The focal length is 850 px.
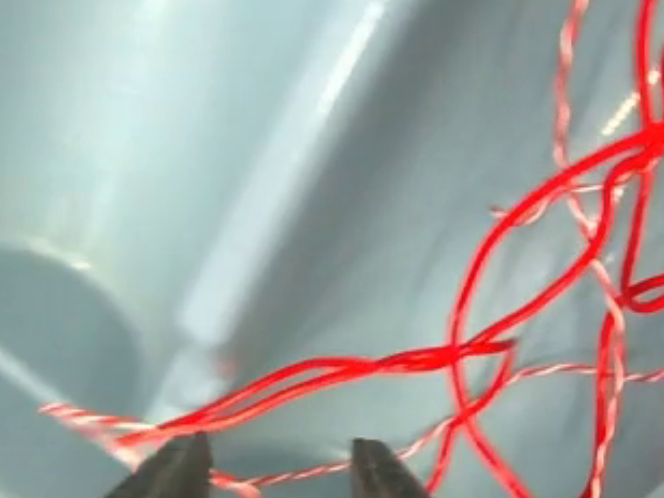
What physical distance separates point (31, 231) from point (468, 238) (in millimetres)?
160

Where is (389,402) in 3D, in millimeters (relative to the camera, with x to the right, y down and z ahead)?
(18, 49, 268)

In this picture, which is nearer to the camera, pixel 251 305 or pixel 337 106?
pixel 337 106

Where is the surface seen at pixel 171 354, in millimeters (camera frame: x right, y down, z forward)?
(-55, 36, 287)

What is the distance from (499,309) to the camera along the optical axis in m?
0.24

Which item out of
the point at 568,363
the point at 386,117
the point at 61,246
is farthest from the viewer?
the point at 61,246

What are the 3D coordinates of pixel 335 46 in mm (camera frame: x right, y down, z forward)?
(0, -37, 162)

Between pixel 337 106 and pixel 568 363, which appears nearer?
pixel 337 106

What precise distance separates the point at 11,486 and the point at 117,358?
0.191 feet

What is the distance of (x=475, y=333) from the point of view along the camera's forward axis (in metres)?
0.25

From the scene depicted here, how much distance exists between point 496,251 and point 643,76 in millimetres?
57

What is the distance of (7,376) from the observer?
0.27m

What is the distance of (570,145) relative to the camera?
0.21 m

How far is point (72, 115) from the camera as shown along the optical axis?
273 millimetres

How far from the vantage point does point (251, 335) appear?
21.7 centimetres

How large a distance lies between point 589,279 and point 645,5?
69 millimetres

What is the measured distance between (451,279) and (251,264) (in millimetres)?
73

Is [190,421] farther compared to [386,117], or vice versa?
[190,421]

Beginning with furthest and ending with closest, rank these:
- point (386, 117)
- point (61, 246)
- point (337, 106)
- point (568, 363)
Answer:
point (61, 246)
point (568, 363)
point (386, 117)
point (337, 106)

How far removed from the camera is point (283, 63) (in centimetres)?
24.3

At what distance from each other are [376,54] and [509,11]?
4.5 cm

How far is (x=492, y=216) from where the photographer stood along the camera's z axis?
228 mm

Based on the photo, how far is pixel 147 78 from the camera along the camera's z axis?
0.857 feet
